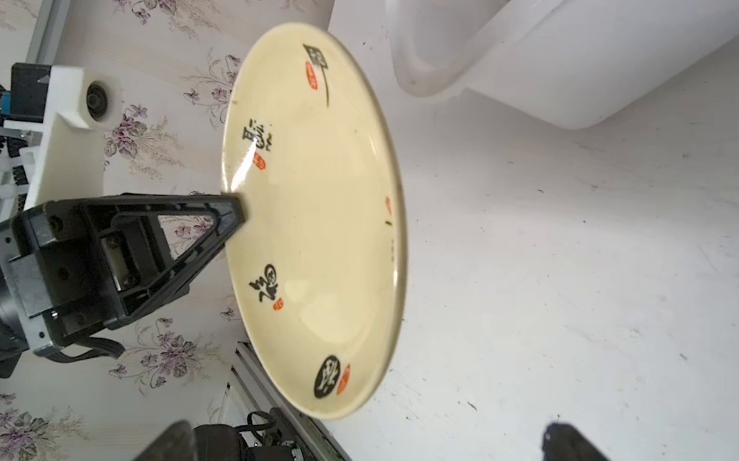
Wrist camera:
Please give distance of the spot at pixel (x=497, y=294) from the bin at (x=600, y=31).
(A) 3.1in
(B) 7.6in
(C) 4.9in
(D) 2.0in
B
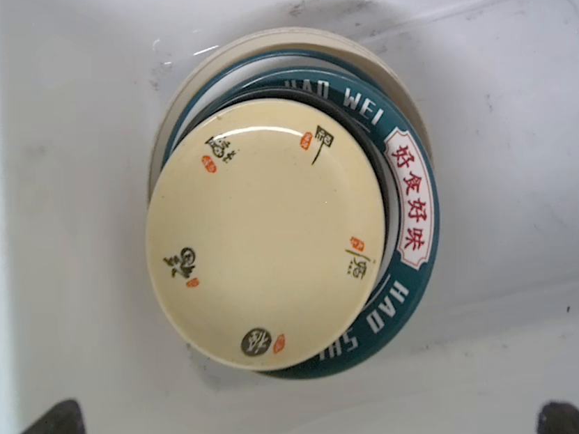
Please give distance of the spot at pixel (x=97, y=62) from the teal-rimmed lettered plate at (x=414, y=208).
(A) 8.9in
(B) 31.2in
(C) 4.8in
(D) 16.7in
A
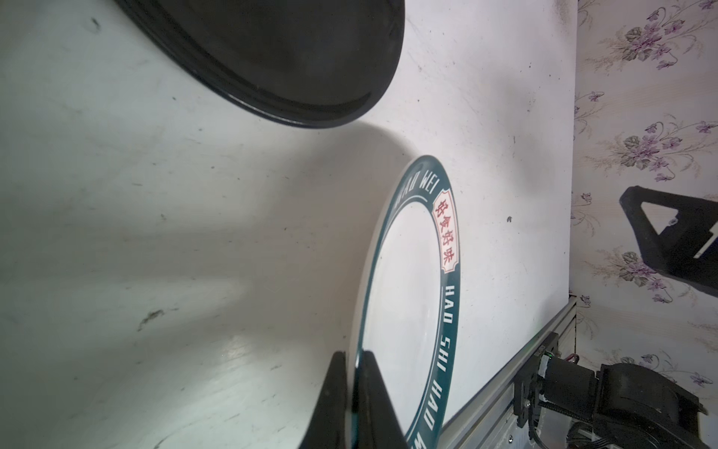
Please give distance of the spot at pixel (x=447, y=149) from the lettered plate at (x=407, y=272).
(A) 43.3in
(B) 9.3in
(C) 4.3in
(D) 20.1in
C
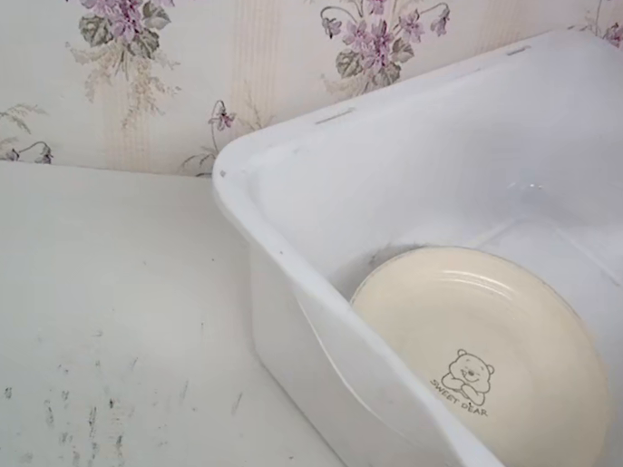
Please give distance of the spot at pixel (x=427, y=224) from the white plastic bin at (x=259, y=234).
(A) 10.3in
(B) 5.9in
A
